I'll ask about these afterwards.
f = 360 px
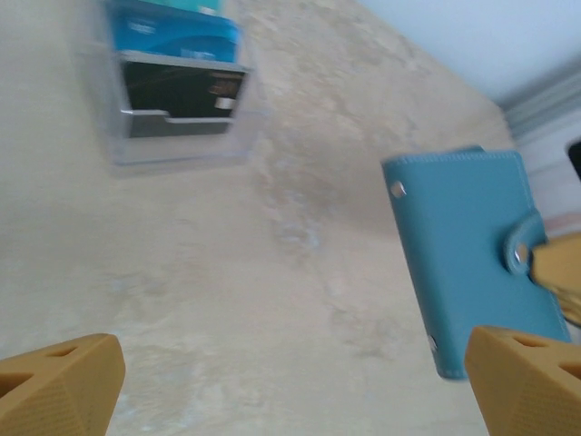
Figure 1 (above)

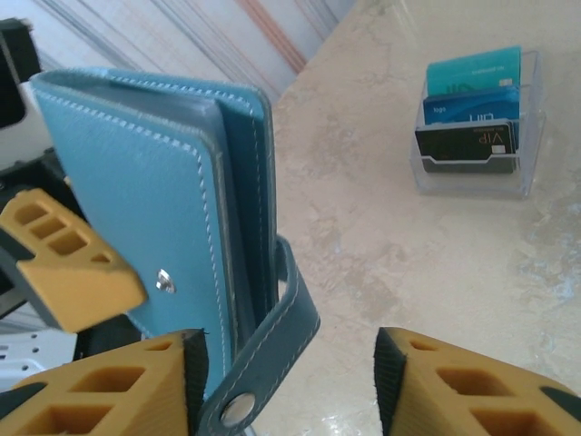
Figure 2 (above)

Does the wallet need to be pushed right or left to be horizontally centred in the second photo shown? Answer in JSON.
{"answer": "right"}
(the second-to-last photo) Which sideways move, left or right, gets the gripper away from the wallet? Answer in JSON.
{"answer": "left"}
